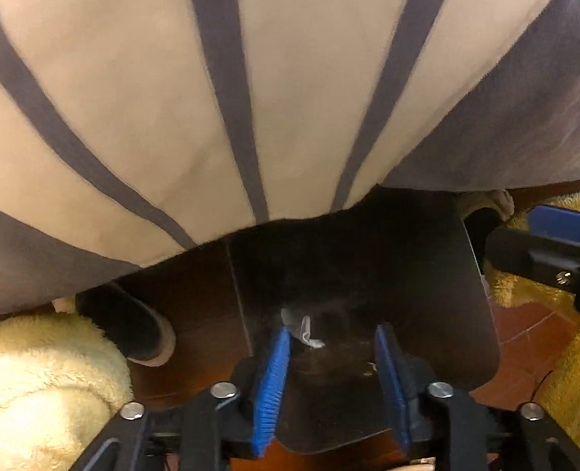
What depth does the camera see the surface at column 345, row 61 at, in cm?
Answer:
About 8.1 centimetres
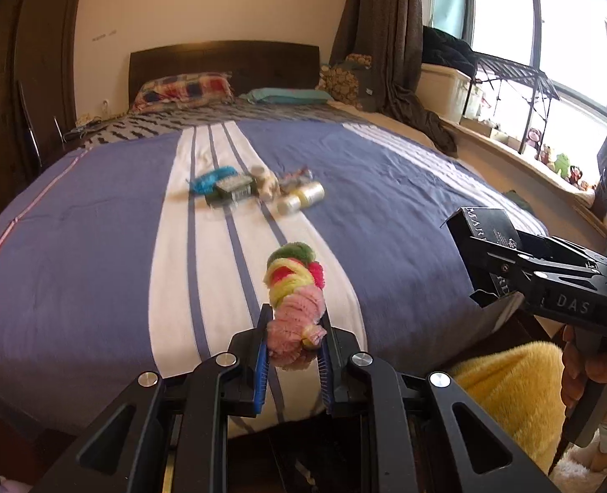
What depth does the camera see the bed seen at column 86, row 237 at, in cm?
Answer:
About 27.4 centimetres
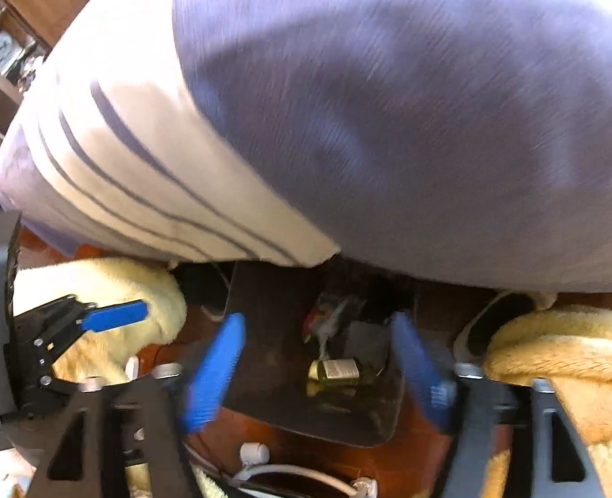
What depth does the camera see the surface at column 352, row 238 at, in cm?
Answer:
About 17.2 centimetres
